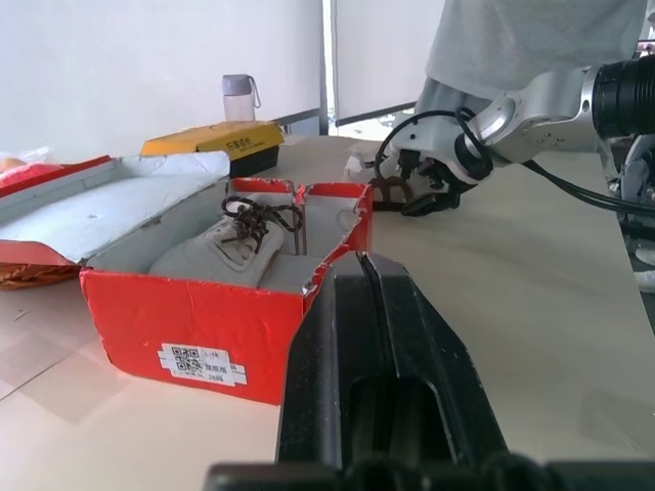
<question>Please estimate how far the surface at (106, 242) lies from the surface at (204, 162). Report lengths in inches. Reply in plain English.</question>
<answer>About 6.5 in apart.</answer>
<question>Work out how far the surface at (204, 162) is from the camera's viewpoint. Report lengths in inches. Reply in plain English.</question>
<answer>Somewhere near 15.3 in.</answer>
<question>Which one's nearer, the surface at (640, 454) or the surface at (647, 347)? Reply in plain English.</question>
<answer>Closer: the surface at (640, 454)</answer>
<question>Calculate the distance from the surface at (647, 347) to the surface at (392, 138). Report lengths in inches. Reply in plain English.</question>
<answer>That's roughly 10.9 in.</answer>
